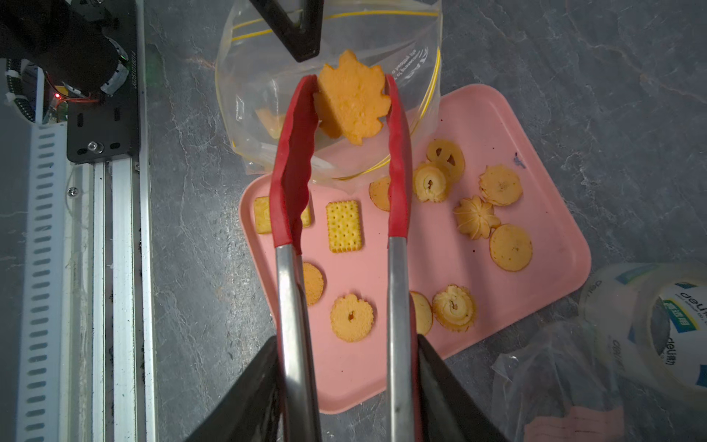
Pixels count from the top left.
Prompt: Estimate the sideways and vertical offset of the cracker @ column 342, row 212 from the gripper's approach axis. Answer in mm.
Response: To line the gripper up with the cracker @ column 342, row 212 in its own frame, it should move 7 millimeters to the left and 22 millimeters down.

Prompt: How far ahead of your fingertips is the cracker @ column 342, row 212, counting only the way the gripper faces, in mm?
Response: 162 millimeters or so.

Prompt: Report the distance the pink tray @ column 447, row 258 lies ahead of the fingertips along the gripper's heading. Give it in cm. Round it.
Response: Something like 14 centimeters.

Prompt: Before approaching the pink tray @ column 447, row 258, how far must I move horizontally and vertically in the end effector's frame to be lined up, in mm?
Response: It's 100 millimeters to the right and 62 millimeters down in the gripper's frame.

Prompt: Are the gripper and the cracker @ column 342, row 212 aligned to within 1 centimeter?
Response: No.

